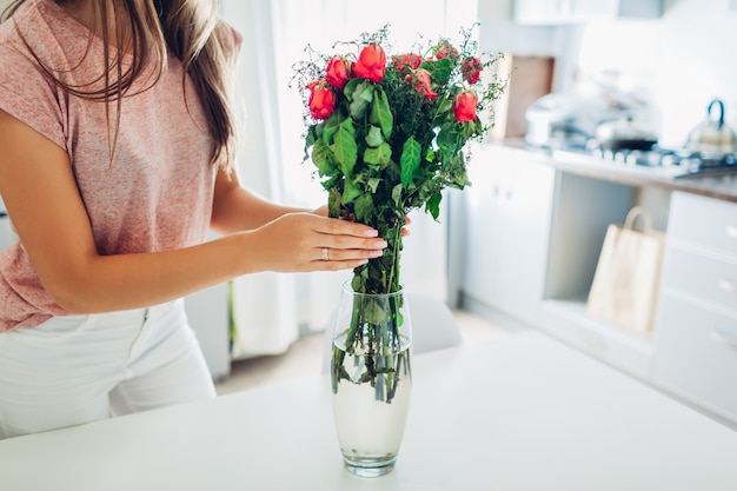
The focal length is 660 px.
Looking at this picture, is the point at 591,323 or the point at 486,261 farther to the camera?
the point at 486,261

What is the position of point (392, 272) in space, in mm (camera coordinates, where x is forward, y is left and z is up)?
(810, -30, -33)

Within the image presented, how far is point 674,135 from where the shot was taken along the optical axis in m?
2.97

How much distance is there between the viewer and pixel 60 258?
0.91 m

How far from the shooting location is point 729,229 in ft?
7.08

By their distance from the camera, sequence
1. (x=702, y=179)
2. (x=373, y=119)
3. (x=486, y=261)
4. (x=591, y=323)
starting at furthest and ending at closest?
(x=486, y=261)
(x=591, y=323)
(x=702, y=179)
(x=373, y=119)

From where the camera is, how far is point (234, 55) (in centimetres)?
121

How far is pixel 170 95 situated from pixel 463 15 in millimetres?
2033

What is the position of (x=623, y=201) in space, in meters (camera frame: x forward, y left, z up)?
(3.06, -1.18, 0.20)

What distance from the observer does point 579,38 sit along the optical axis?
3.35 metres

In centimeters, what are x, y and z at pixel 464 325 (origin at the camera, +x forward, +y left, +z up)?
(331, -48, -40)

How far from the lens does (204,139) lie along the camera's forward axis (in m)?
1.13

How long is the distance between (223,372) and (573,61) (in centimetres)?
232

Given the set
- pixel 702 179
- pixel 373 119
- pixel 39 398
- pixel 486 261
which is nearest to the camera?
pixel 373 119

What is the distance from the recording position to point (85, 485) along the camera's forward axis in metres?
0.84

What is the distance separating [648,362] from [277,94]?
181 centimetres

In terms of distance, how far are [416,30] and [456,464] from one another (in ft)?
7.90

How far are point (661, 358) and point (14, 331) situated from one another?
219 cm

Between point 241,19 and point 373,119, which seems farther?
point 241,19

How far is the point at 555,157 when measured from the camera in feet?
9.20

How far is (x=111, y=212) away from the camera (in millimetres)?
1017

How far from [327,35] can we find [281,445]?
7.13 feet

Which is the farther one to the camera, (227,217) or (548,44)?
(548,44)
